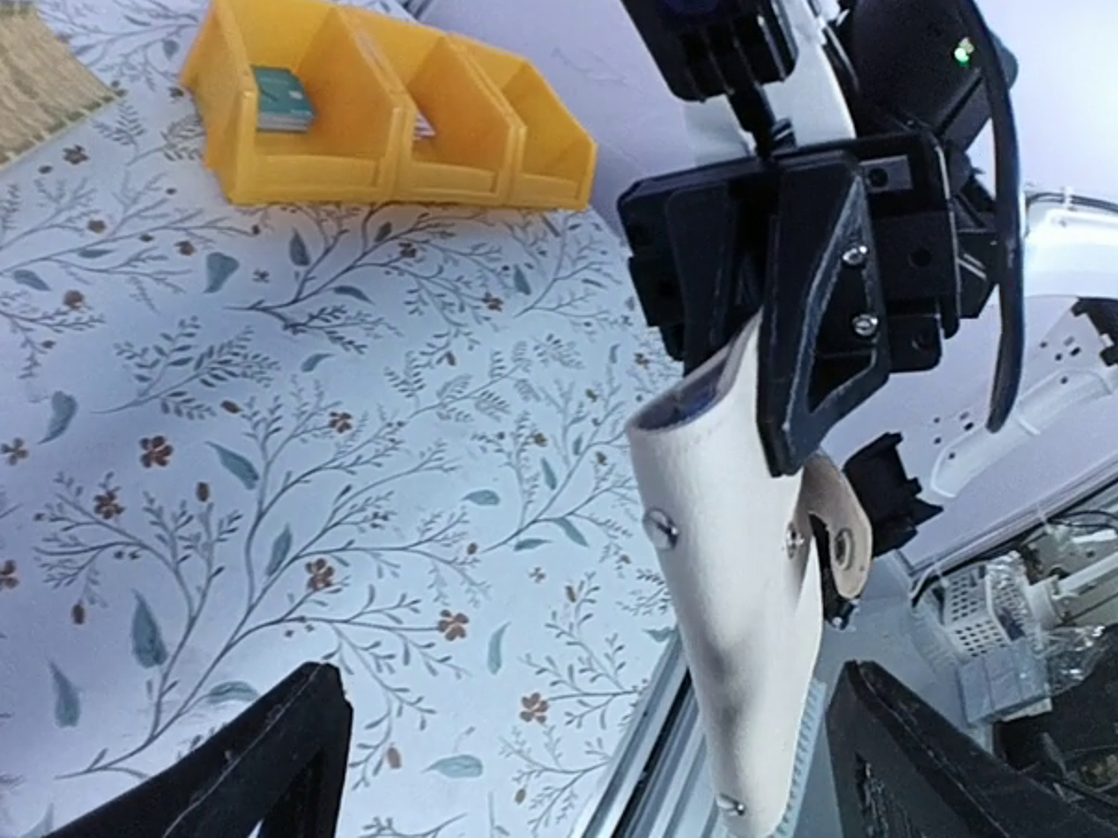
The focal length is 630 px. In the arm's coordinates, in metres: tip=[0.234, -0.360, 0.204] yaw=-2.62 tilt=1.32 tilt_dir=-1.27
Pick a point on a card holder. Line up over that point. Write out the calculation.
Card holder: pixel (742, 616)
Where the gripper would land: (266, 776)
Gap right in the image ≈ 0.017 m
Gap up in the image ≈ 0.013 m
Image right, in the arm's axes = (cos(yaw), sin(yaw)) = (cos(-2.62), sin(-2.62)) = (-0.867, -0.498)
Image up, in the arm's axes = (-sin(yaw), cos(yaw)) = (0.498, -0.867)
Move = gap right × image right + gap up × image up = 0.017 × (-0.867, -0.498) + 0.013 × (0.498, -0.867) = (-0.008, -0.020) m
Goal = tip + move = (0.234, -0.360) + (-0.008, -0.020) = (0.226, -0.380) m
Length of the move = √((-0.008)² + (-0.020)²) = 0.022 m
Lined up before the move (within 0.02 m)? 0.022 ≥ 0.02, so no
